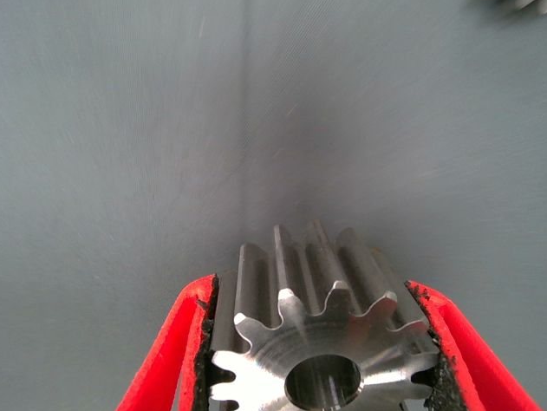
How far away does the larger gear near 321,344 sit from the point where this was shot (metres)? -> 0.068
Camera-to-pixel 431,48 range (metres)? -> 0.133
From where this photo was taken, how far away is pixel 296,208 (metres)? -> 0.153
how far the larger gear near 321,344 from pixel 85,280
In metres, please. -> 0.141
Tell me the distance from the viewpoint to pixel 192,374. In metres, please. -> 0.064
